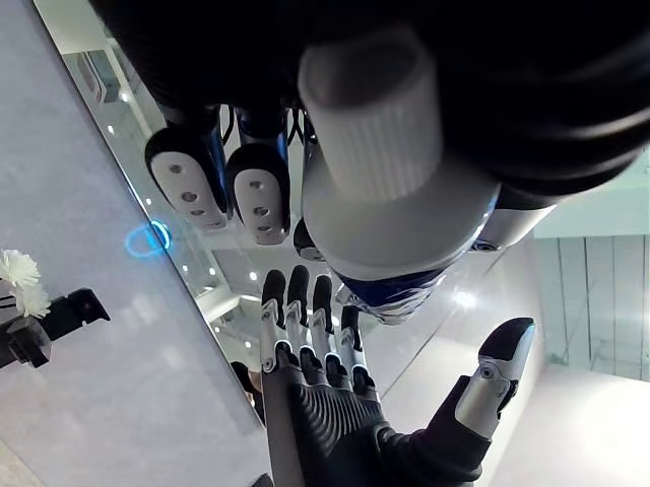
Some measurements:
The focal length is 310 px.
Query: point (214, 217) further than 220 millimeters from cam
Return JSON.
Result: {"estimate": false}
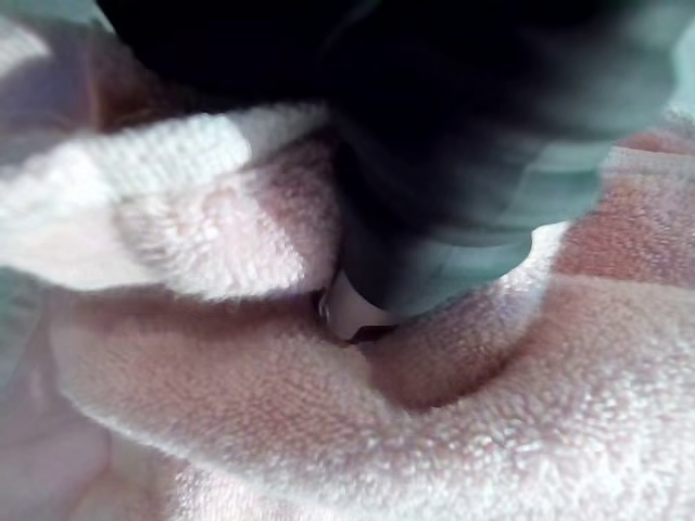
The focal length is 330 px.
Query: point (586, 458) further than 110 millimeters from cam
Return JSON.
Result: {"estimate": false}
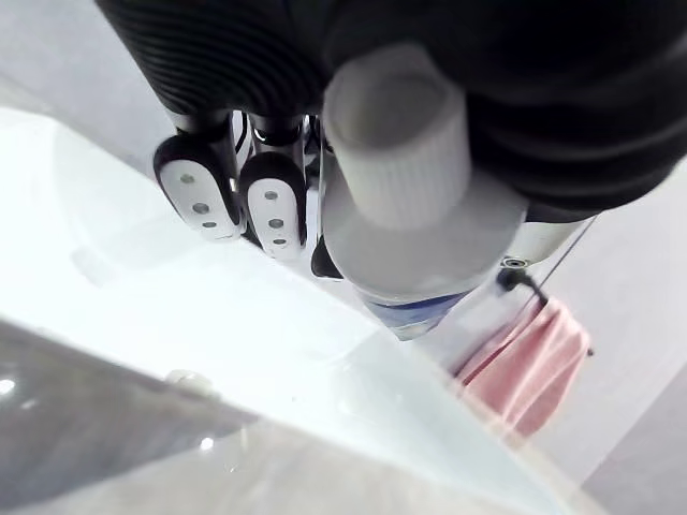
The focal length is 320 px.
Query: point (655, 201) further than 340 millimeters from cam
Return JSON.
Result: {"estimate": true}
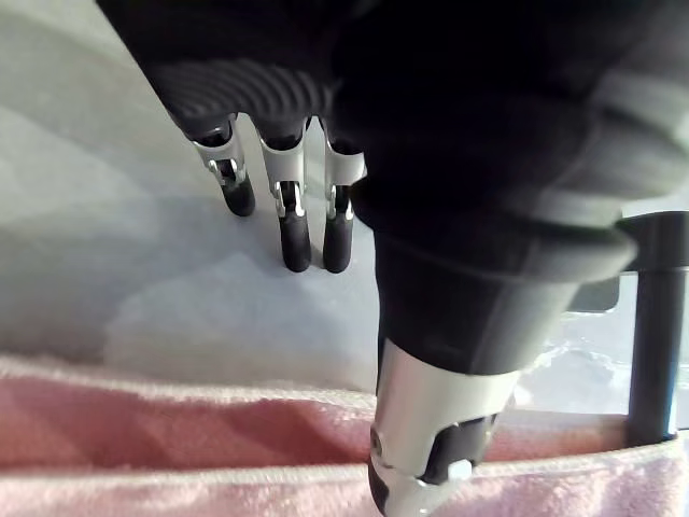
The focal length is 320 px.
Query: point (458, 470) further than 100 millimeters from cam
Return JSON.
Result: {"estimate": false}
